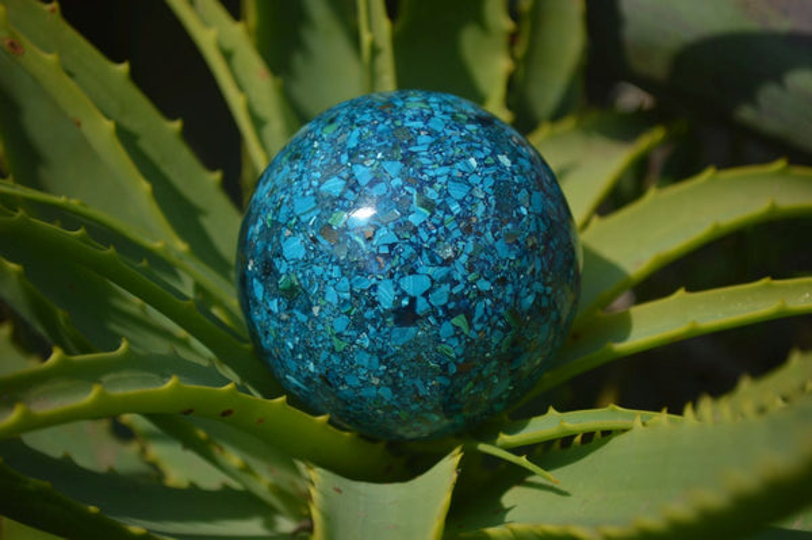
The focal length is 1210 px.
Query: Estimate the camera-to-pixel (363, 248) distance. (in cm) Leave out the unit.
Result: 25.4
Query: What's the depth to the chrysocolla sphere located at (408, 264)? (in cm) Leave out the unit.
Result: 25.3
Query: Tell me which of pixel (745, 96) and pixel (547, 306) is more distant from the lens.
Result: pixel (745, 96)
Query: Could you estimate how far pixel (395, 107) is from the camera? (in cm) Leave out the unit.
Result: 27.5
